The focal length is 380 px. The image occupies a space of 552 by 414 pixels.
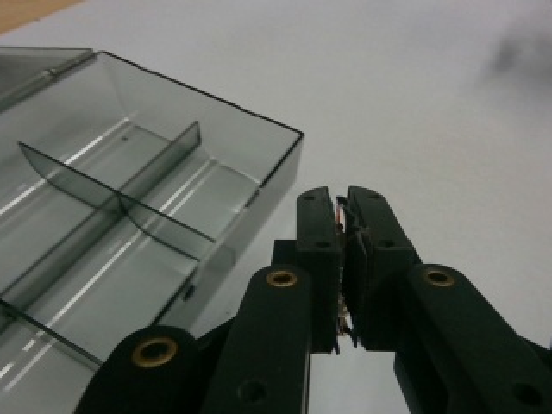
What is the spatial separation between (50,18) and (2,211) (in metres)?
0.195

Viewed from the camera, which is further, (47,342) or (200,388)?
(47,342)

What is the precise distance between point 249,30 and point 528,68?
0.851 ft

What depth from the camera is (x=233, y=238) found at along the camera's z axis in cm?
15.3

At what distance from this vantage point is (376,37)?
0.338 metres

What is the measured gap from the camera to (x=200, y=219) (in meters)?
0.195

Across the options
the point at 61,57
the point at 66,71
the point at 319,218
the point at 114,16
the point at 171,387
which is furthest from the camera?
the point at 114,16

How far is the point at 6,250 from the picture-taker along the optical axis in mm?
175

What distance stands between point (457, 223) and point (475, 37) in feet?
0.831

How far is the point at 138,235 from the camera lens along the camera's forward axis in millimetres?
184

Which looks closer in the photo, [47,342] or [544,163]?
[47,342]

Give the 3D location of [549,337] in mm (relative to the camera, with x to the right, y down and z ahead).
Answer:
(130, 62, 168)

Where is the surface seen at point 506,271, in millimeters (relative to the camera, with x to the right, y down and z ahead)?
(122, 34, 189)

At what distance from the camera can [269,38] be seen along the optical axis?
1.037ft

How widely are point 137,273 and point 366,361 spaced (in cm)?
10.8

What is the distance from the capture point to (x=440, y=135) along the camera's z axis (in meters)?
0.256

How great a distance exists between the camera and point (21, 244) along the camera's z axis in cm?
17.7

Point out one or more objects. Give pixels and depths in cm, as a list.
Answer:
- thin dividers (121, 202): 17.4 cm
